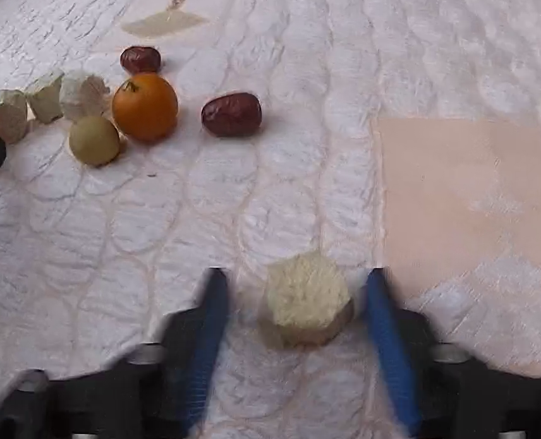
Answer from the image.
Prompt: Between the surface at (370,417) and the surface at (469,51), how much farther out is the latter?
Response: ~9.6 centimeters

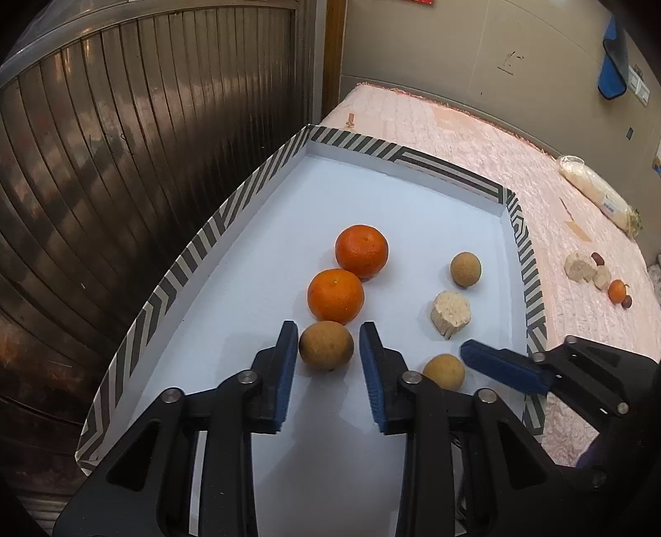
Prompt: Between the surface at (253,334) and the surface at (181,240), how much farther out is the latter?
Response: ~17.3 centimeters

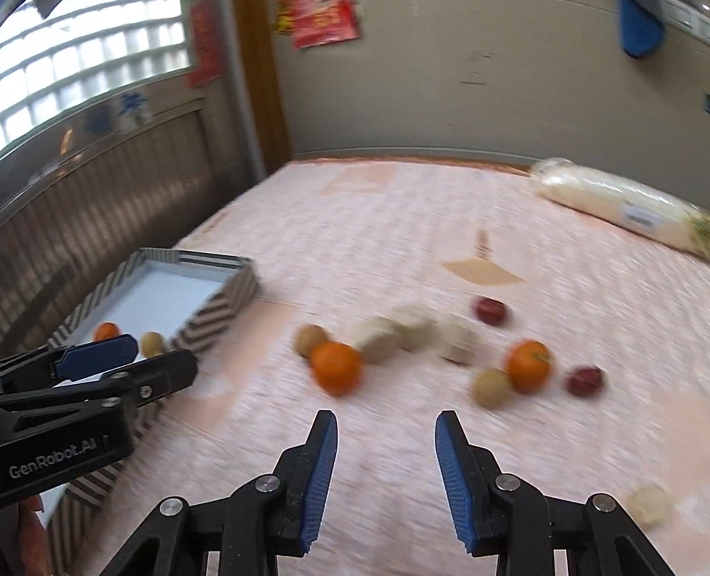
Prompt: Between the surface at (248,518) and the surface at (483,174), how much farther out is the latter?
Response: ~44.1 centimeters

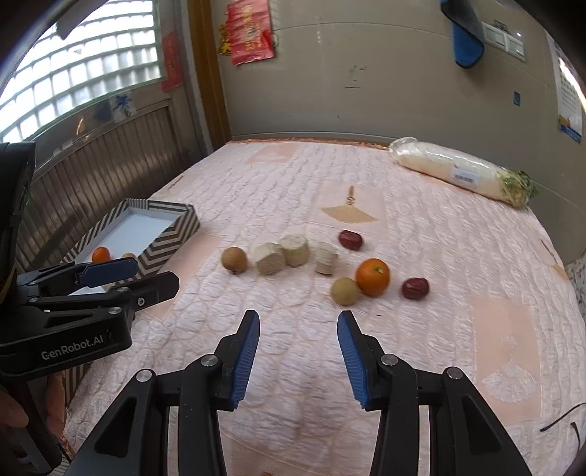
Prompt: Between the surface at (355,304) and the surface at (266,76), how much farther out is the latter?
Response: ~37.5 centimeters

